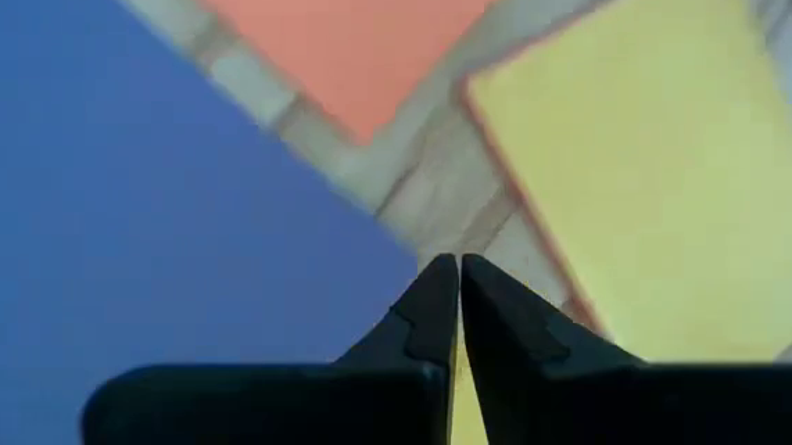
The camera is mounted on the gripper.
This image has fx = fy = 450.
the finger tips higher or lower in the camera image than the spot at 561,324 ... higher
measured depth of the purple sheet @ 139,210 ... 0.23 meters
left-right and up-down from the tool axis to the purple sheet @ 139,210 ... 0.16 meters to the left, 0.03 meters down
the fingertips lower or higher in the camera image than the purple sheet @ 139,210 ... lower
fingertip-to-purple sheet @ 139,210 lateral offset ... 0.16 meters to the left
